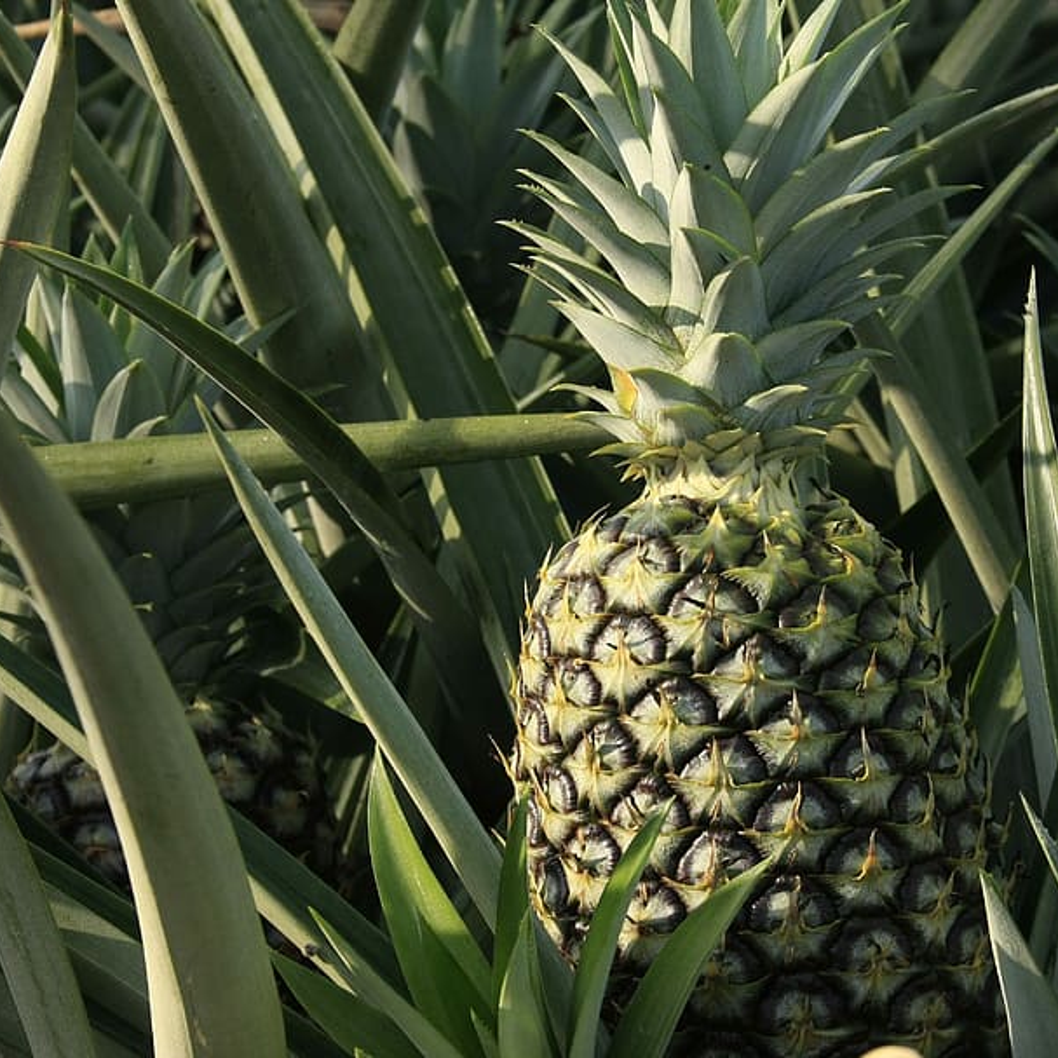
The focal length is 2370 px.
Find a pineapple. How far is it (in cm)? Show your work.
Location: (173, 583)
Opposite edges: (115, 264), (319, 870)
Apparent span = √((319 - 115)² + (870 - 264)²) = 639 px
True span ≈ 24.1 cm
Distance = focal length × true span / apparent span = 2370 × 24.1 / 639 = 89.4 cm
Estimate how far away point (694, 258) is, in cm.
74.1
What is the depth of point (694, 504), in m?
0.755
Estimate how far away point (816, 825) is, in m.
0.723
